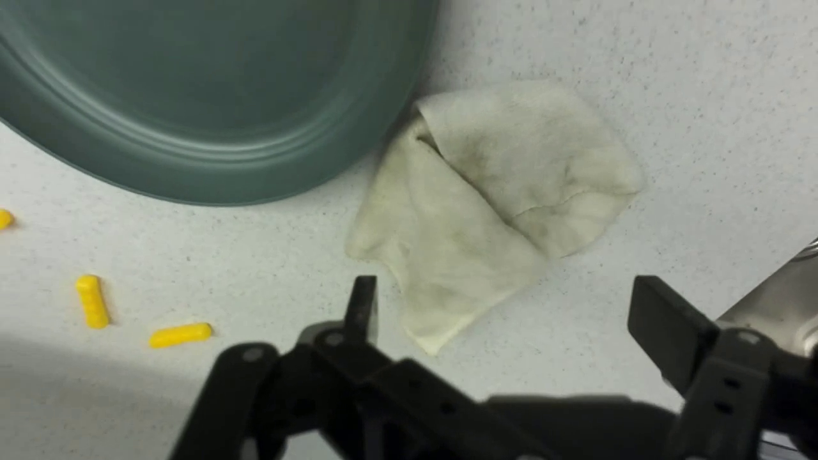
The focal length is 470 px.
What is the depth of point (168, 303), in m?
0.385
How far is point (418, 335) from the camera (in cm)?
33.8
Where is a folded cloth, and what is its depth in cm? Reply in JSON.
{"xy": [473, 192], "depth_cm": 28.7}
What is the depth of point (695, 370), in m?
0.121
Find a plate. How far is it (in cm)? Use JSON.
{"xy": [211, 96], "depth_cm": 27.5}
